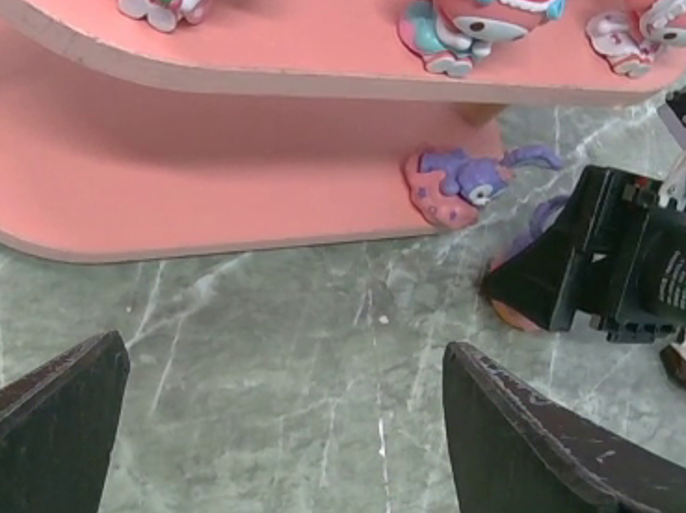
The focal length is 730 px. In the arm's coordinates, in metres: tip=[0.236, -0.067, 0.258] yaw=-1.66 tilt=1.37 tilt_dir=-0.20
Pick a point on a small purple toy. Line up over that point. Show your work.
Small purple toy: pixel (450, 183)
Where the gripper would land: (60, 504)
Error right in the picture ≈ 0.191 m
Error up in the picture ≈ 0.197 m
Picture right, in the arm's axes = (cos(yaw), sin(yaw)) = (cos(-1.66), sin(-1.66)) = (-0.089, -0.996)
Picture up, in the arm's axes = (-sin(yaw), cos(yaw)) = (0.996, -0.089)
Move = error right × picture right + error up × picture up = 0.191 × (-0.089, -0.996) + 0.197 × (0.996, -0.089) = (0.179, -0.208) m
Target = tip + move = (0.236, -0.067) + (0.179, -0.208) = (0.415, -0.275) m
Distance to move = √(0.179² + (-0.208)²) = 0.274 m
Already lined up (within 0.02 m)? 0.274 ≥ 0.02, so no
